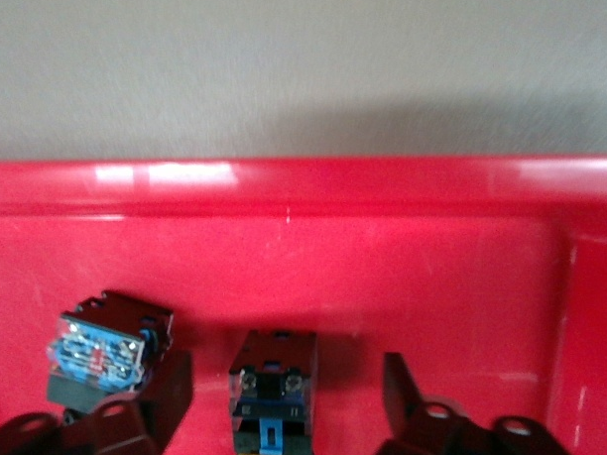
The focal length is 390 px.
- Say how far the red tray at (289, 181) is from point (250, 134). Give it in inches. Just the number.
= 1.5
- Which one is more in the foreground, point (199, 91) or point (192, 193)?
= point (192, 193)
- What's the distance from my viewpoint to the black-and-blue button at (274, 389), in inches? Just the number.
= 5.2
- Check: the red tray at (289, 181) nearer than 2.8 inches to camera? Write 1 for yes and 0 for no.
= 0
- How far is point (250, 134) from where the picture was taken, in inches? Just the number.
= 6.0
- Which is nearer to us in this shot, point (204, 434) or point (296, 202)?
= point (296, 202)
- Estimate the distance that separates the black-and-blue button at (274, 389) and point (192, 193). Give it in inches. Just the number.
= 2.9
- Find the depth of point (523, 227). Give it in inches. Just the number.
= 5.8
